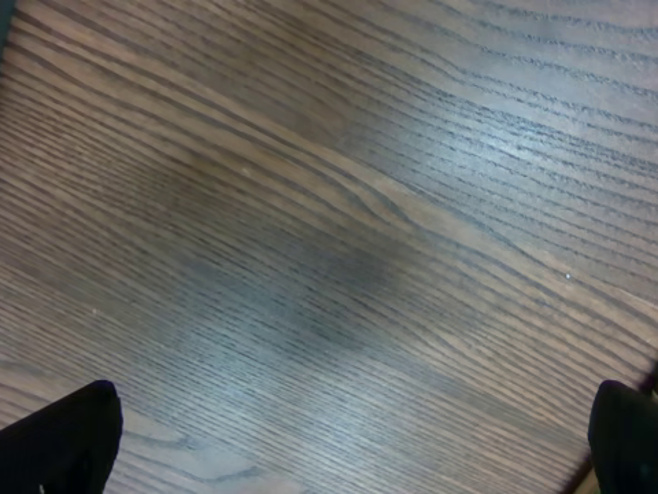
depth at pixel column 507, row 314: 0.199 meters.
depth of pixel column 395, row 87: 0.180 meters.
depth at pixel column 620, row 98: 0.173 meters.
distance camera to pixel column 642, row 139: 0.176 meters.
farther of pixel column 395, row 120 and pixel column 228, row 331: Pixel column 228, row 331.
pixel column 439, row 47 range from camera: 0.175 meters.
